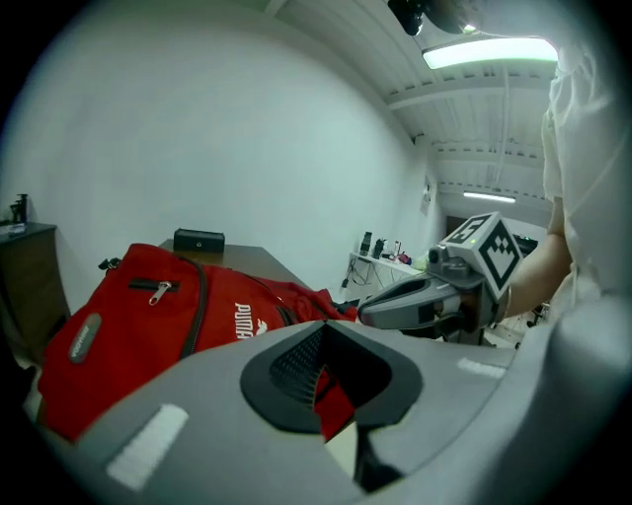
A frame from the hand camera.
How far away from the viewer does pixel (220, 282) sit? About 195 millimeters.
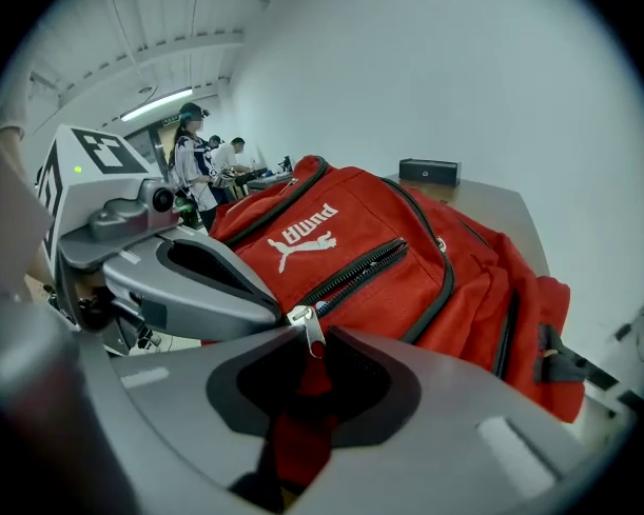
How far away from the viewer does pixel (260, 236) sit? About 183 millimeters.
